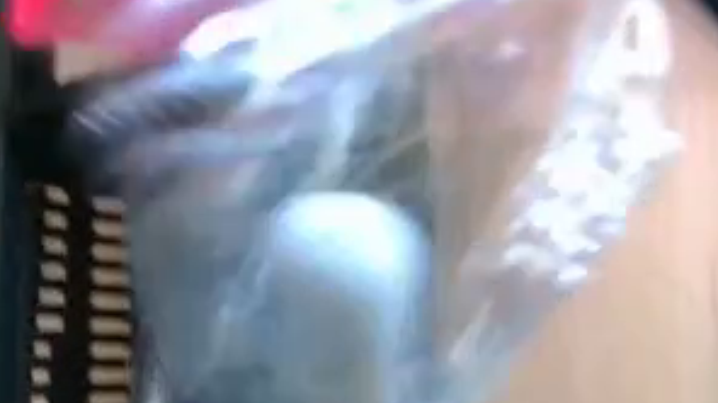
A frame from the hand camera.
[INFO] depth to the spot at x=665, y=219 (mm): 184
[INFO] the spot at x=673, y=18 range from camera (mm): 190
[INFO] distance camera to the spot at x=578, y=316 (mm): 186
